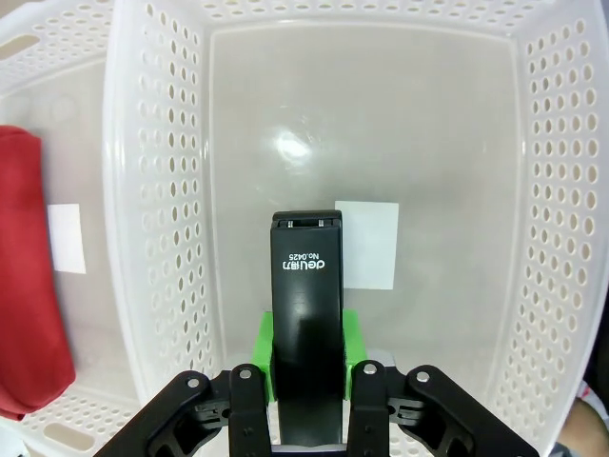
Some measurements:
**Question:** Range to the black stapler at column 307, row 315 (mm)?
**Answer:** Approximately 125 millimetres

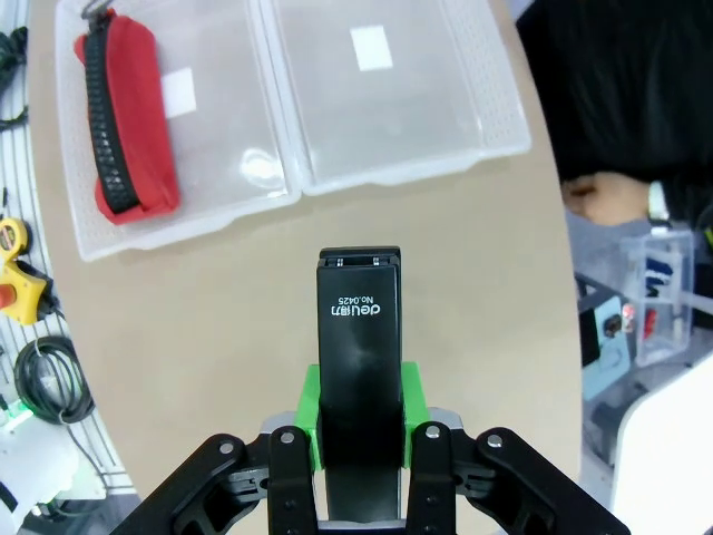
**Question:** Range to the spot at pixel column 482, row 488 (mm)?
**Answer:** Approximately 95 millimetres

